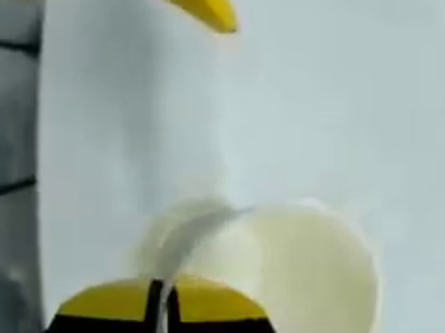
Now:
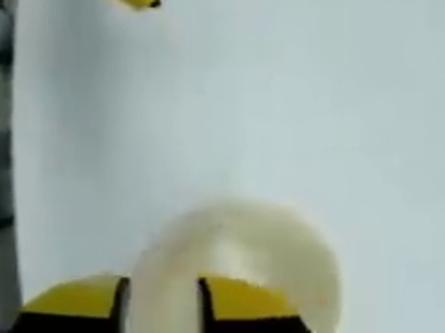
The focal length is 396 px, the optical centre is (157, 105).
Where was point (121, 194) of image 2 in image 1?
[121, 173]
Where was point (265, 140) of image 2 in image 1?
[237, 143]
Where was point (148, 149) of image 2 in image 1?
[145, 140]
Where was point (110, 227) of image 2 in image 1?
[110, 198]
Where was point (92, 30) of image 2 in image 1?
[108, 35]
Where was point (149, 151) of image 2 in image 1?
[146, 142]
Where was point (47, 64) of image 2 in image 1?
[69, 60]
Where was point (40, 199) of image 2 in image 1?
[56, 171]
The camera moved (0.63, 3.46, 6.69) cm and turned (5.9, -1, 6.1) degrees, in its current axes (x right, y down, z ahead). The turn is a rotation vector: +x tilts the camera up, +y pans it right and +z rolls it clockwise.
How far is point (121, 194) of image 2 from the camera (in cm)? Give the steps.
In image 1: (121, 173)
Lens distortion: small
Without the rotation = (121, 173) rotated by (-5.9, 1, -6.1) degrees = (137, 219)
Disparity in y = 219 - 194 = 25 px
Pixels from centre = 219 - 105 = 114 px
Depth = (focal length * move down - pixels from centre * move ahead) / disparity = (396 * 3.46 - 114 * 6.69) / 25 = (1370.16 - 762.66) / 25 = 607.5 / 25 = 24.3 cm
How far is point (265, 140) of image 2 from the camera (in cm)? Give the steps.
In image 1: (237, 143)
Lens distortion: small
Without the rotation = (237, 143) rotated by (-5.9, 1, -6.1) degrees = (251, 176)
Disparity in y = 176 - 140 = 36 px
Pixels from centre = 176 - 105 = 71 px
Depth = (focal length * move down - pixels from centre * move ahead) / disparity = (396 * 3.46 - 71 * 6.69) / 36 = (1370.16 - 474.99) / 36 = 895.17 / 36 = 24.9 cm
